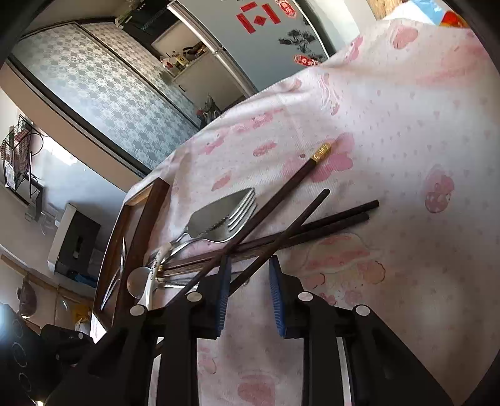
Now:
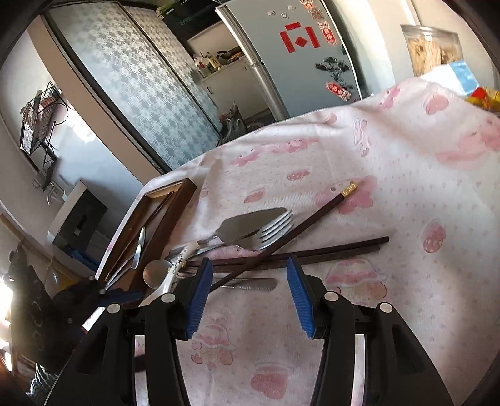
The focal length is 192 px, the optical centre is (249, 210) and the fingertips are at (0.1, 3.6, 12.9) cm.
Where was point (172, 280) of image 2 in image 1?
[152, 286]
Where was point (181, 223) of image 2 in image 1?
[157, 225]
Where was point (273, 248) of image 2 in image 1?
[240, 236]
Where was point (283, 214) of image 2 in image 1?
[247, 195]
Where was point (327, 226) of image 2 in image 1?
[299, 199]
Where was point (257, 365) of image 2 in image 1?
[240, 373]
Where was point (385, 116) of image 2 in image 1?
[352, 66]
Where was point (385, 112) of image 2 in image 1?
[351, 64]
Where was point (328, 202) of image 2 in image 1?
[297, 171]
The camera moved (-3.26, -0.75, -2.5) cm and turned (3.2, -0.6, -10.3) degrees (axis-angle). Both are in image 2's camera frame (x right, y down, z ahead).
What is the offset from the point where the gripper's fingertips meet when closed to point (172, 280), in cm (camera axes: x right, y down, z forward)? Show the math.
Match in image 1: (152, 286)
Lens distortion: too large to triangulate
Depth by eye ≈ 21.1 cm
Right of the camera ≈ -9.4 cm
Down from the camera ≈ 8.5 cm
From the fingertips = (right, down, depth) − fingertips = (-9.4, 8.5, 21.1) − (0.1, 3.6, 12.9) = (-9.5, 4.9, 8.2) cm
Between the fingers? no
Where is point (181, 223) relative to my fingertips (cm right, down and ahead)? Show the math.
Match in image 1: (157, 225)
Lens distortion: too large to triangulate
Depth by eye ≈ 30.0 cm
Right of the camera ≈ -11.0 cm
Down from the camera ≈ 2.1 cm
From the fingertips = (right, down, depth) − fingertips = (-11.0, 2.1, 30.0) − (0.1, 3.6, 12.9) = (-11.1, -1.5, 17.1) cm
Between the fingers? no
